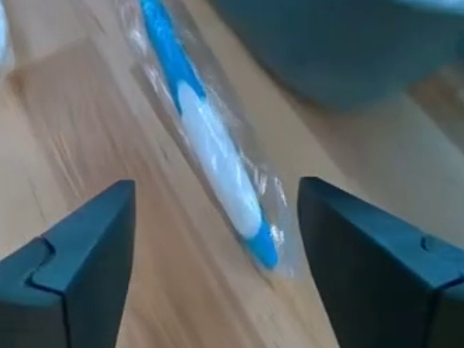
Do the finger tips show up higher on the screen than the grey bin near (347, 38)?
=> No.
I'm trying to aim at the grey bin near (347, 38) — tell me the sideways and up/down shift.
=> Shift it 3.5cm right and 3.2cm up.
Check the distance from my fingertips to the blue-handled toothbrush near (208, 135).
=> About 5.1cm from the blue-handled toothbrush near (208, 135).
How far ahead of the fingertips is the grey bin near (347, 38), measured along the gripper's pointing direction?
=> Roughly 3.0cm ahead of the tips.
